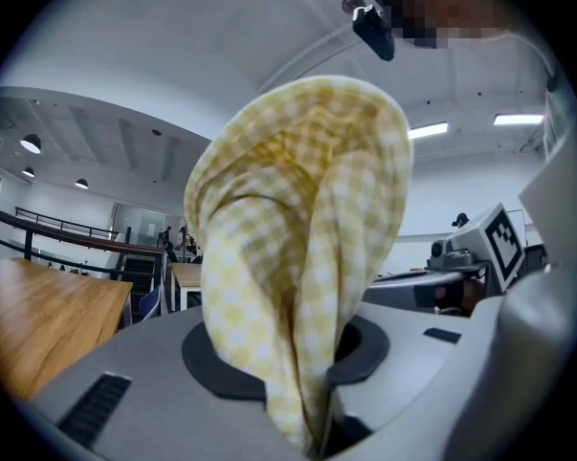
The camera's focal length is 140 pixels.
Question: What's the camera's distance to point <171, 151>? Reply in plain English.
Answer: The camera is 2.98 m from point <171, 151>.

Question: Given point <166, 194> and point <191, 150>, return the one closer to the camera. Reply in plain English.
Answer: Pretty sure it's point <191, 150>.

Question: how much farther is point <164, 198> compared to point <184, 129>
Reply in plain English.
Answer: Depth difference is 3.26 m.

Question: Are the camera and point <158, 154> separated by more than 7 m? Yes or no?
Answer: No.

